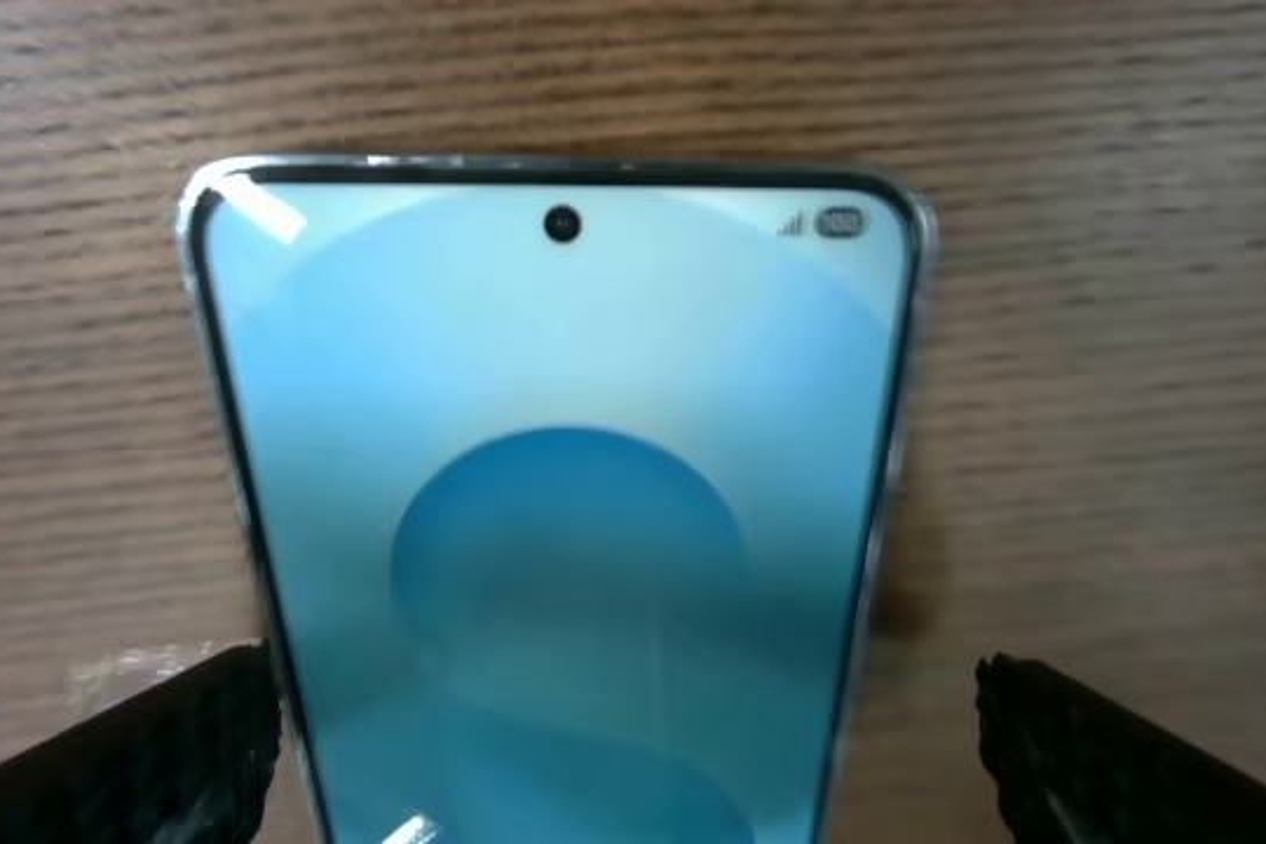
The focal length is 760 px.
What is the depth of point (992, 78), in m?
0.08
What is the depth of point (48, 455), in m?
0.09
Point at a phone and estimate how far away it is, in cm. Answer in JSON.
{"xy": [559, 359], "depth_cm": 8.0}
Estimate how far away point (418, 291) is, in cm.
7.7
